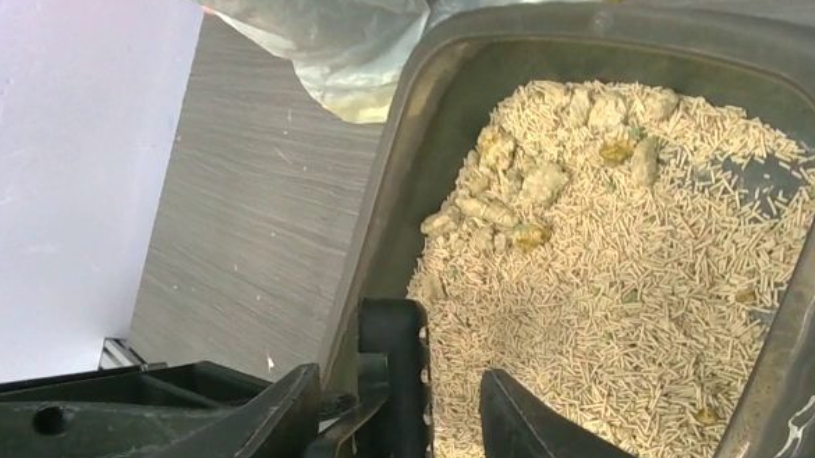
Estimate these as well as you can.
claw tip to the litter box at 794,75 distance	158 millimeters.
